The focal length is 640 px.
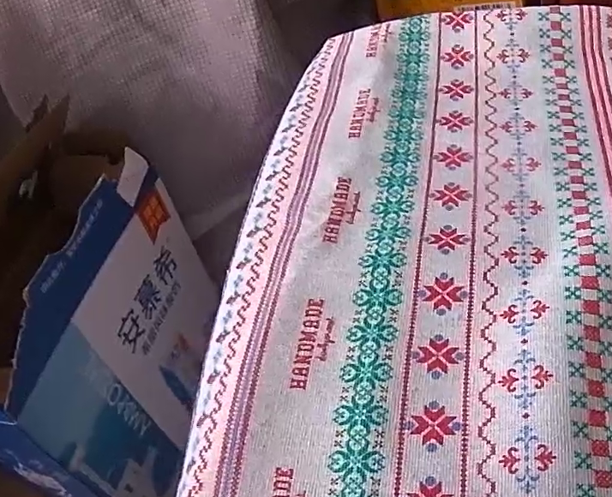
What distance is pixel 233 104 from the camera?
537 millimetres

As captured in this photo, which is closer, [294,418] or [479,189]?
[294,418]

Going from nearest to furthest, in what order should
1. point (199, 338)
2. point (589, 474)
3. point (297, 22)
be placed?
point (589, 474)
point (297, 22)
point (199, 338)

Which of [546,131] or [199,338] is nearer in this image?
[546,131]

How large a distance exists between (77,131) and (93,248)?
0.447 ft

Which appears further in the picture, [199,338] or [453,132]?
[199,338]

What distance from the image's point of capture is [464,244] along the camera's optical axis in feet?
0.848

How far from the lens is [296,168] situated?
1.045ft

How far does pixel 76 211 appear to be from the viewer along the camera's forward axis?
1.749ft

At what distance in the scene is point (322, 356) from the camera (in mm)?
236

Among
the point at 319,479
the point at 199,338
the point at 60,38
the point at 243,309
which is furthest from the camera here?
the point at 199,338

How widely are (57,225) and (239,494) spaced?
0.400m

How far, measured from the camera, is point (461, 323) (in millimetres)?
235

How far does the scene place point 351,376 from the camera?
0.227 meters

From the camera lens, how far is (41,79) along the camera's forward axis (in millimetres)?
496

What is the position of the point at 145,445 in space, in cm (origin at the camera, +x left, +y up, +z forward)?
(14.0, -15.7, 51.0)

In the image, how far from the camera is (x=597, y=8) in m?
0.333

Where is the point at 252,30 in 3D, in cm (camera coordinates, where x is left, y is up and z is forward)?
(4.8, 17.2, 48.6)

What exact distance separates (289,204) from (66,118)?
0.290 meters

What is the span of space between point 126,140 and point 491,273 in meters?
0.391

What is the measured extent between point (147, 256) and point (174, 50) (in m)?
0.167

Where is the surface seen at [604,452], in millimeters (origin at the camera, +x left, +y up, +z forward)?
(-97, -66, 185)

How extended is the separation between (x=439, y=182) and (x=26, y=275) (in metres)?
0.368
